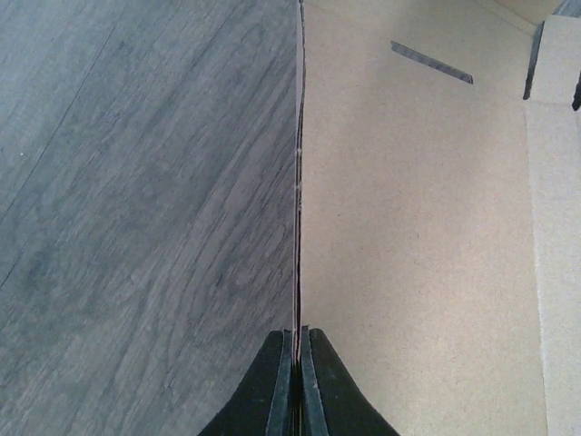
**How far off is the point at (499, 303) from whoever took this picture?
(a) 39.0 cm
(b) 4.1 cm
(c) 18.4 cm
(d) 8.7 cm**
c

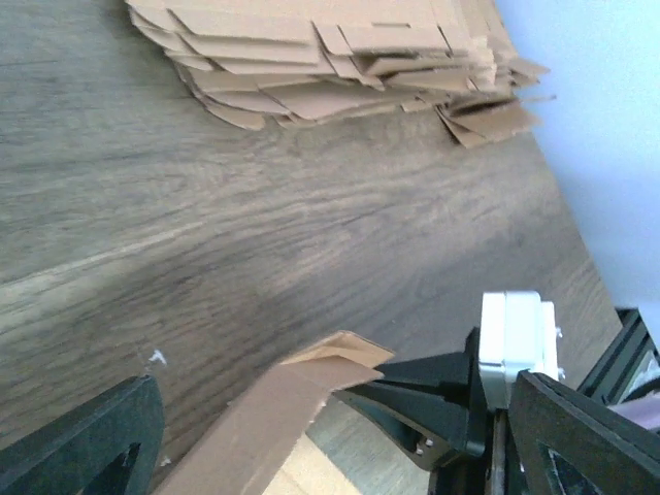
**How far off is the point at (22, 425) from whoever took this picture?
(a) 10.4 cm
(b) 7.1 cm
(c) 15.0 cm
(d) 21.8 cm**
d

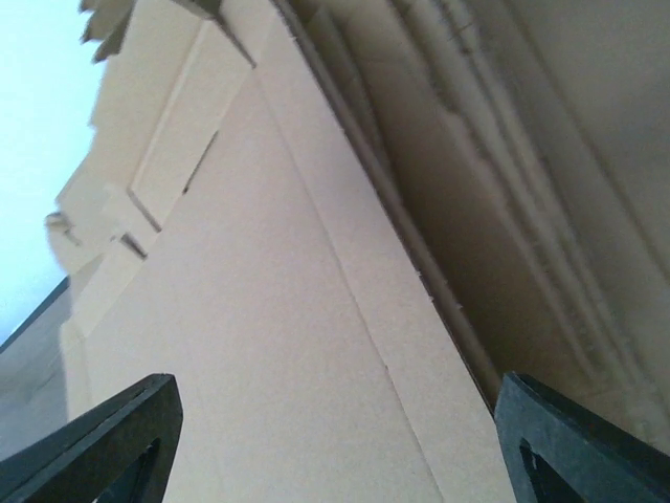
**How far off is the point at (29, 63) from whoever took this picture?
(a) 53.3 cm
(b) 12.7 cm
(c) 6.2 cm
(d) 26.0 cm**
d

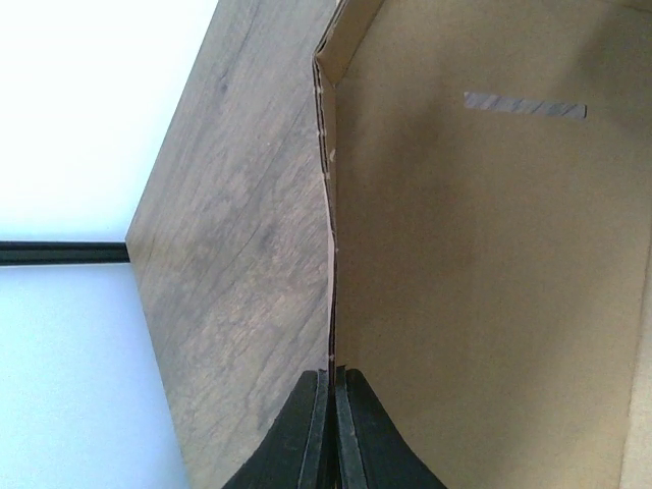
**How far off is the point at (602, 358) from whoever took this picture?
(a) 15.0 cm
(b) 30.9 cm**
a

